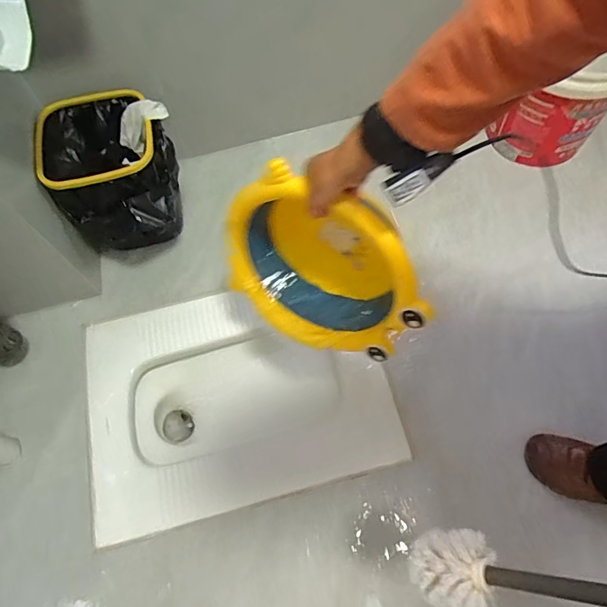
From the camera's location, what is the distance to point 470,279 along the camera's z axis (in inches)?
38.32

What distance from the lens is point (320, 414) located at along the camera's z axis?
3.020ft

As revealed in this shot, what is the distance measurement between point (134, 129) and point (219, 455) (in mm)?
696

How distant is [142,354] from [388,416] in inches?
21.29

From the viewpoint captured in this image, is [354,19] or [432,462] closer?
[432,462]

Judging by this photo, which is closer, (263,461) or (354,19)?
(263,461)

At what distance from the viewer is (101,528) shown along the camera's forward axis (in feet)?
2.705

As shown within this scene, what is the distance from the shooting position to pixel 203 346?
989mm

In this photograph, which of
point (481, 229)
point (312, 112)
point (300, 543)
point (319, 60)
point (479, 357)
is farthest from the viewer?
point (312, 112)

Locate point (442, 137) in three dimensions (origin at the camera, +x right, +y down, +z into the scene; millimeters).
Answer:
(117, -139, 376)

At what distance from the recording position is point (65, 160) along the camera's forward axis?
90.5 cm

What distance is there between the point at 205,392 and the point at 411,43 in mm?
1066

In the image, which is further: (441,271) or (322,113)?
(322,113)

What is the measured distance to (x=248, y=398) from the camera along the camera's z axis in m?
1.027

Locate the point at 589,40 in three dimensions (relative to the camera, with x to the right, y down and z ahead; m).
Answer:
(0.174, -0.160, 0.273)

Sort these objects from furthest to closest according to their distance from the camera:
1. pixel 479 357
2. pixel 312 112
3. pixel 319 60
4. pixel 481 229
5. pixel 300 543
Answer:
pixel 312 112
pixel 319 60
pixel 481 229
pixel 479 357
pixel 300 543

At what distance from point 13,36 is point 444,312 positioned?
863mm

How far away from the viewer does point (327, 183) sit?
47.6 centimetres

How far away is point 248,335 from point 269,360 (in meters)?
0.078

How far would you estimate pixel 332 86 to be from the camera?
4.131 feet

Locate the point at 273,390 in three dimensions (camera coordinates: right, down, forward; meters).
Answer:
(-0.068, 0.198, 1.022)

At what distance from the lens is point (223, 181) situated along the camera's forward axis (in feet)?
3.946

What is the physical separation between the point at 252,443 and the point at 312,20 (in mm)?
979
